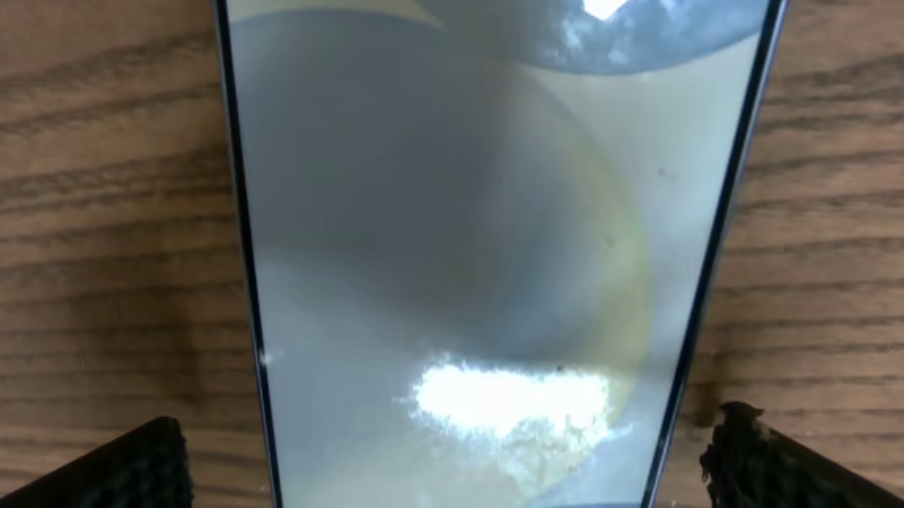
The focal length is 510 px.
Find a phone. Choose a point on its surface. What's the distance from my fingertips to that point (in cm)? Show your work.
Where the fingertips would meet: at (428, 445), depth ≈ 9.5 cm
Phone: at (489, 129), depth ≈ 7.7 cm
Ahead = object depth − fingertip depth = 7.7 − 9.5 = -1.8 cm
Right of the fingertips ≈ 0.9 cm
Down from the fingertips ≈ -5.4 cm
Distance = √(ahead² + right² + down²) = √((-1.8)² + 0.9² + (-5.4)²) = 5.8 cm
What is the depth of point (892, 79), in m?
0.076
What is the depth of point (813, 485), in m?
0.072
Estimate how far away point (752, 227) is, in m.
0.086
